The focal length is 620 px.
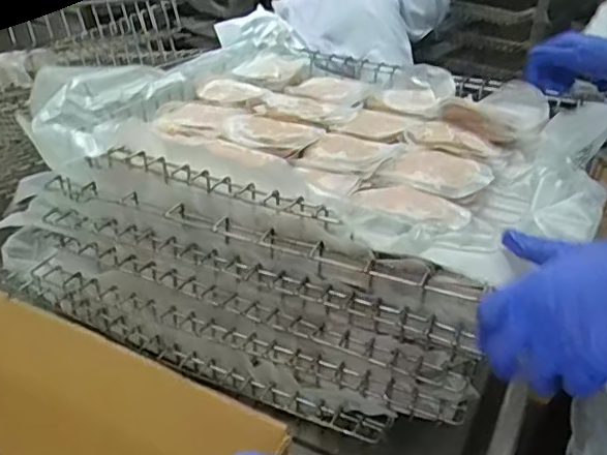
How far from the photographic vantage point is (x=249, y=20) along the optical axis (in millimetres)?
1763

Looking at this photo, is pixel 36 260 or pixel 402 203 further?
pixel 36 260

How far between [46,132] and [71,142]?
0.04 metres

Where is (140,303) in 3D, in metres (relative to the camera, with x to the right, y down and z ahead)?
(-0.183, 0.085, 0.701)

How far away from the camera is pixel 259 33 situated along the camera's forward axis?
1.78m

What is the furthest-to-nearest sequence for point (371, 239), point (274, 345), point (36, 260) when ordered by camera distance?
point (36, 260) → point (274, 345) → point (371, 239)

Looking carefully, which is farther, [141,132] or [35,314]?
[141,132]

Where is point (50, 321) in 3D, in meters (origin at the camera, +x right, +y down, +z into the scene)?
(-0.204, 0.075, 0.506)

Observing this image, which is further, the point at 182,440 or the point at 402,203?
the point at 402,203

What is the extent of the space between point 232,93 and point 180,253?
0.814 ft

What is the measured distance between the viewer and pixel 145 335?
2.340 feet

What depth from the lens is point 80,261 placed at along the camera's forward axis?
723mm

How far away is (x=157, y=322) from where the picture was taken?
70.0 centimetres

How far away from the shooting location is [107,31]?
1.32 m

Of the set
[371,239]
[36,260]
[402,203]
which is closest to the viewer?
[371,239]

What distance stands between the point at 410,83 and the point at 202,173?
38.6cm

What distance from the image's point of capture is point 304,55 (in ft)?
3.02

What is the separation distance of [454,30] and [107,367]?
2353 mm

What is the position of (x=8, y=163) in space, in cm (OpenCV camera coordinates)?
(-40.9, -8.8, 87.3)

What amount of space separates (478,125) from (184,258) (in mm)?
367

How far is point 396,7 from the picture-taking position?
1.82 m

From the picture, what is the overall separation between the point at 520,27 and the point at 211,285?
1809 mm

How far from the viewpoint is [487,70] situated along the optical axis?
2484mm
